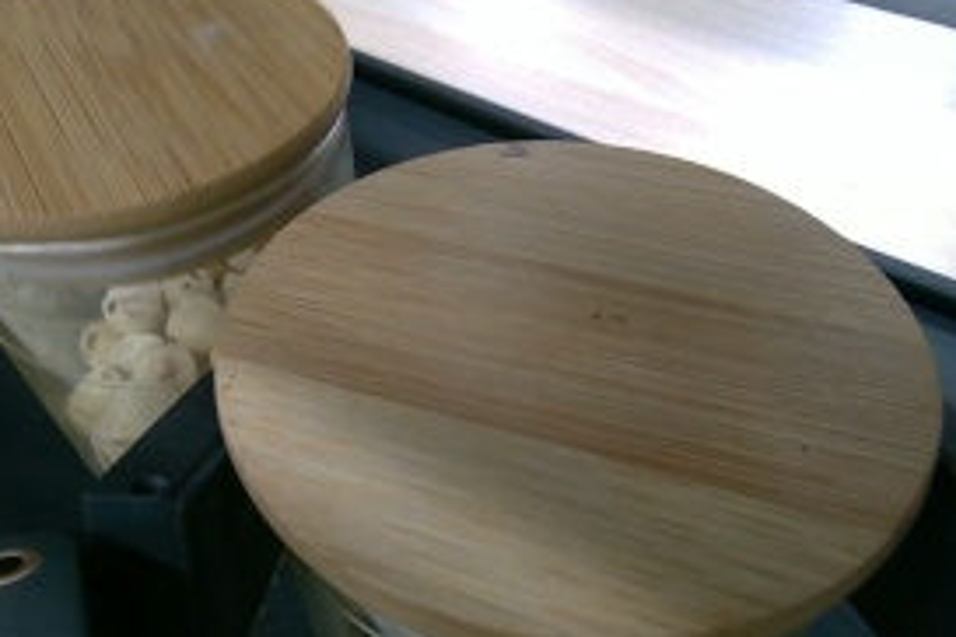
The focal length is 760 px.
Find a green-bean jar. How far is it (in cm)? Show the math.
Position in the image: (562, 453)
Opposite edges: (232, 454), (936, 454)
Apparent size = 936 - 232 = 704 px
True size: about 6.3 cm
Distance from the camera = focal length * true size / apparent size = 760 * 6.3 / 704 = 6.8 cm
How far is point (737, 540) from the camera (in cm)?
6.2
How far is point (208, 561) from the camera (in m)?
0.073
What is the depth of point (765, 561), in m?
0.061
